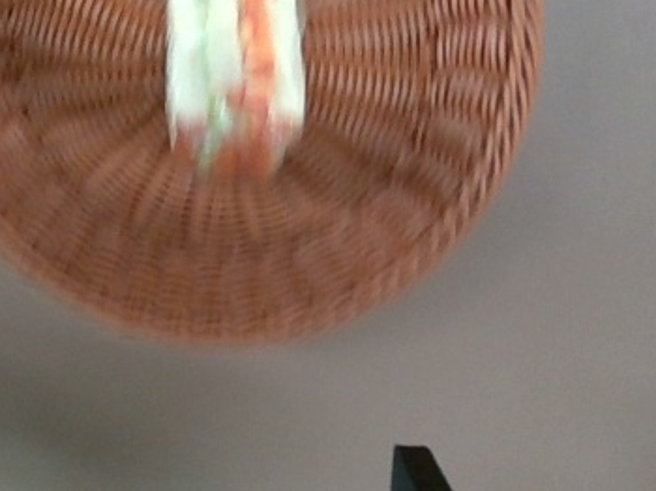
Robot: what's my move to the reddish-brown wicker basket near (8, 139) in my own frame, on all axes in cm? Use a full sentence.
In the tool frame, the reddish-brown wicker basket near (8, 139) is offset from the fingertips by 10.8 cm to the left, 5.9 cm up and 23.4 cm forward.

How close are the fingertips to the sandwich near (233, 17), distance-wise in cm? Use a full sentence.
Right now, the sandwich near (233, 17) is 17.4 cm from the gripper tips.

